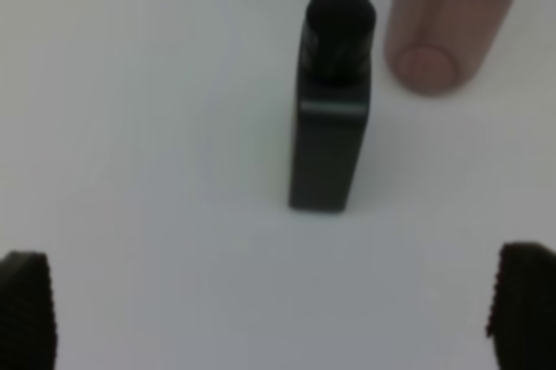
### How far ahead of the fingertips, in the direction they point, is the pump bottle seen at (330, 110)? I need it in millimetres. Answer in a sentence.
The pump bottle seen at (330, 110) is 184 millimetres ahead.

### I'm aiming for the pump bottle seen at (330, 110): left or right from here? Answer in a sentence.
The answer is right.

